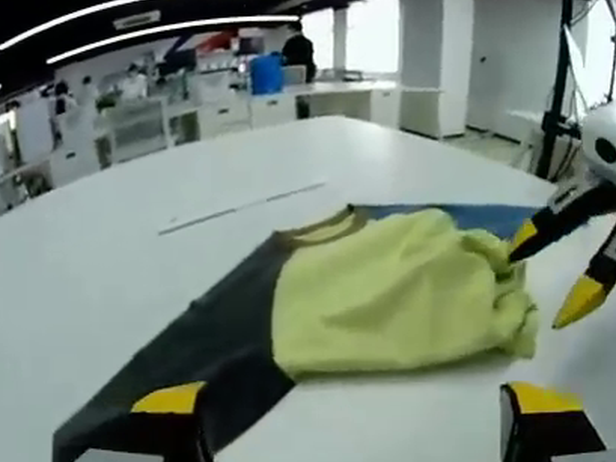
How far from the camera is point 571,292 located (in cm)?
18.4

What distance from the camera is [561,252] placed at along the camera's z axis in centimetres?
33.8

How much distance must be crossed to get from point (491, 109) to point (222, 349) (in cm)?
525.0

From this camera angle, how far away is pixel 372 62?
5232 mm

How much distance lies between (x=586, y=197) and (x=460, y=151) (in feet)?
1.983

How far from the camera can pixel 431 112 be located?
12.594ft

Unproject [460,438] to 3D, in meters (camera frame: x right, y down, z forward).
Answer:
(0.098, 0.140, 0.163)

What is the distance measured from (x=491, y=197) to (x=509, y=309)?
0.324 metres

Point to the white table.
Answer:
[56,306]

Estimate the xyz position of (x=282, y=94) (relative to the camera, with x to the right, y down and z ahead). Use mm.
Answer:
(-239, -1134, 2487)

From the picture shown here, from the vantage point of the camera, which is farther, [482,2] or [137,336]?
[482,2]

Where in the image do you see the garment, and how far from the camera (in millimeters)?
(372,298), 276 millimeters

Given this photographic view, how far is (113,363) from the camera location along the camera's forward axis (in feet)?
0.788

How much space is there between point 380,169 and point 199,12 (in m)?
6.857

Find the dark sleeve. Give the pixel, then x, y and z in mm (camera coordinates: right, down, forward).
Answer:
[184, 358], at (-109, 105, 243)

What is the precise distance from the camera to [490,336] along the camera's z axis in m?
0.218

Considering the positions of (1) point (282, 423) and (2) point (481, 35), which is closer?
(1) point (282, 423)

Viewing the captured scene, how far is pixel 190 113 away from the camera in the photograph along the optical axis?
226.6cm

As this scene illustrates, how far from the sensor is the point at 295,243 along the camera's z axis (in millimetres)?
388

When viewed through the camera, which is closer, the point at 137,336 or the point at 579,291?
the point at 579,291
